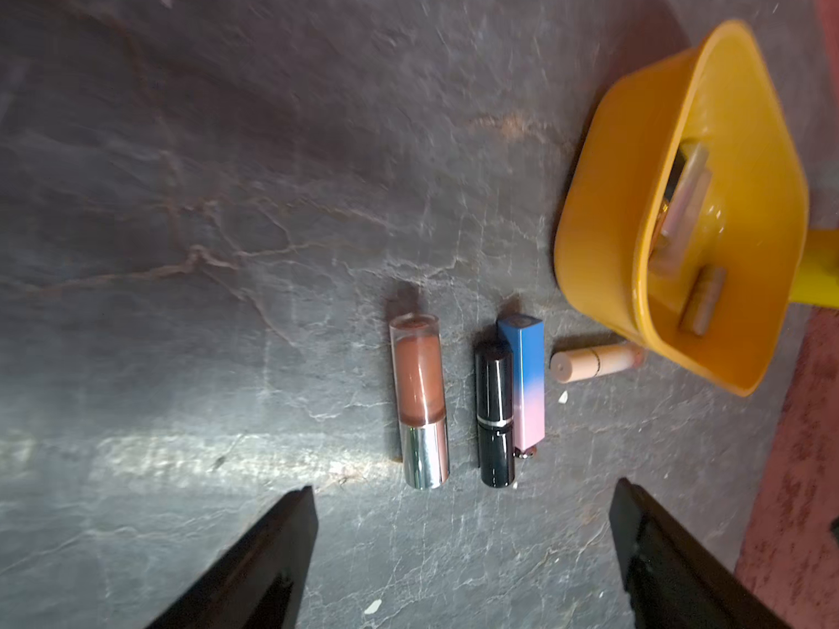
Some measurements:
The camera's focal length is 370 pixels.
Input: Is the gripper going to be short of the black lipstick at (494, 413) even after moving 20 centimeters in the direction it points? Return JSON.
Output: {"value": false}
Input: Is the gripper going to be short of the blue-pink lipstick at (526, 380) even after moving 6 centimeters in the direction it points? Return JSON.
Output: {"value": true}
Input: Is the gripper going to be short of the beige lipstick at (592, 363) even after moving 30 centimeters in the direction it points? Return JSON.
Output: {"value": false}
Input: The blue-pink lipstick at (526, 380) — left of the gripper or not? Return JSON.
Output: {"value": false}
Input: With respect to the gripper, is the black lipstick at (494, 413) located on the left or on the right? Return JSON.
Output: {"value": "right"}
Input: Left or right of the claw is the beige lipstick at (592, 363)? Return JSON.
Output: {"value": "right"}
